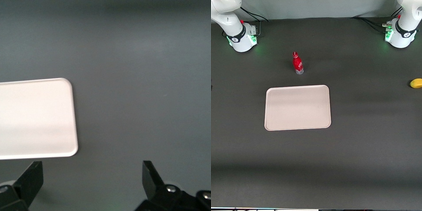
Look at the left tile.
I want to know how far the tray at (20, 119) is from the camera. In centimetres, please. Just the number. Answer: 57.0
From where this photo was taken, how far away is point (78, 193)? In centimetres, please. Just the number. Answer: 61.6
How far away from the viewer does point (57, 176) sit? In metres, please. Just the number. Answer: 0.605
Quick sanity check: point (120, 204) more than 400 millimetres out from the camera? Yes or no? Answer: yes
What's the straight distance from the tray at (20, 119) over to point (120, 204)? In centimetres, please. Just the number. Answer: 47.3
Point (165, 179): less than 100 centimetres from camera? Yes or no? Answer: yes
